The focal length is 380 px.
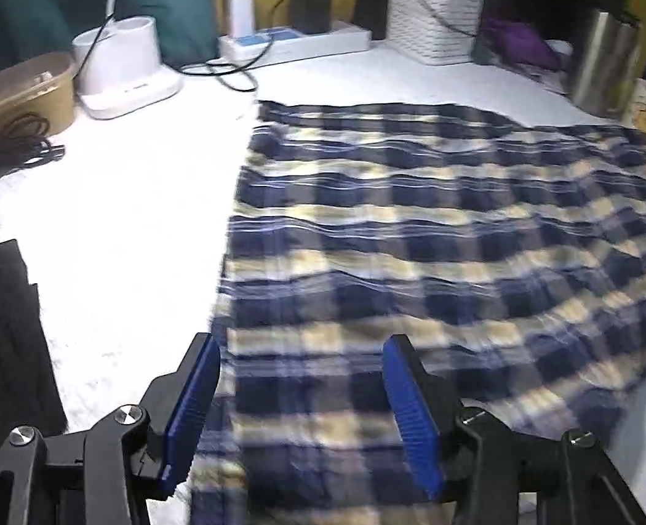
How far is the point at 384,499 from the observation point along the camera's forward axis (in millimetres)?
122

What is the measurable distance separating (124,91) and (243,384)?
31.7 cm

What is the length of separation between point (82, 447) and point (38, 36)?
417 millimetres

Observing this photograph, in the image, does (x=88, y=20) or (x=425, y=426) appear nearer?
(x=425, y=426)

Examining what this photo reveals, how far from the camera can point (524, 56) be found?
0.444 metres

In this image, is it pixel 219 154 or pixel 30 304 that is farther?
pixel 219 154

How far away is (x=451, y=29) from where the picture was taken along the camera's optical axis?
15.47 inches

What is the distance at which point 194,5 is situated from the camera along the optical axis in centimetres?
31.6

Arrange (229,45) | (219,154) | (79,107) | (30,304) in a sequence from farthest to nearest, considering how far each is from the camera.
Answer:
1. (229,45)
2. (79,107)
3. (219,154)
4. (30,304)

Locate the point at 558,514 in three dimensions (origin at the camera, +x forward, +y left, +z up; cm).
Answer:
(5.1, -4.7, -5.0)

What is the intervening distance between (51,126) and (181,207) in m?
0.184

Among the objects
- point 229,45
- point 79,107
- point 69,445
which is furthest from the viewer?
point 229,45

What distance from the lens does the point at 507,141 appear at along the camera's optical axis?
0.279 meters

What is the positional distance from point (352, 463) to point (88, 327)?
0.144 meters

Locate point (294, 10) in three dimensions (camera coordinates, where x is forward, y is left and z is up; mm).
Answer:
(386, 31, 307)

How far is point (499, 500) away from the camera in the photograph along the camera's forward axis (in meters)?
0.052

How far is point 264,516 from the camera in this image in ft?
0.368

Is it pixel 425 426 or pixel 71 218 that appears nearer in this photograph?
pixel 425 426

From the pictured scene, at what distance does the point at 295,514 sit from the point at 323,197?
17.4cm

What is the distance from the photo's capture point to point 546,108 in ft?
1.277

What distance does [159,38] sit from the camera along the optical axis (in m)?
0.333

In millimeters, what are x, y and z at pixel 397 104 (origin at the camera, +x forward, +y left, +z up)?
(290, -63, 130)

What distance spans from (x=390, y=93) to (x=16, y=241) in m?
0.362
